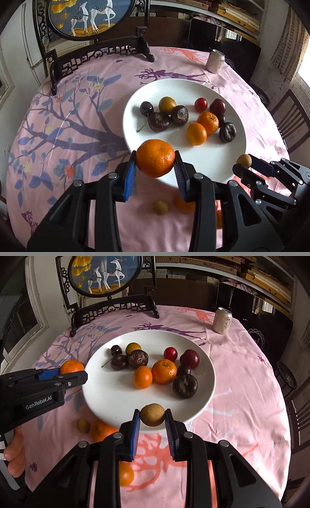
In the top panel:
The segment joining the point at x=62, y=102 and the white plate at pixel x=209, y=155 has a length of 38.9 cm.
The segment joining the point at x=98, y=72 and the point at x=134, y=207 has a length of 38.9 cm.
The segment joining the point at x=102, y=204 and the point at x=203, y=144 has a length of 20.6 cm.
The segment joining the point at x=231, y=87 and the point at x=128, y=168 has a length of 41.6 cm.
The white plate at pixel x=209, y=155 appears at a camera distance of 20.3 cm.
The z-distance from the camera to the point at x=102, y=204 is 4.9 cm.
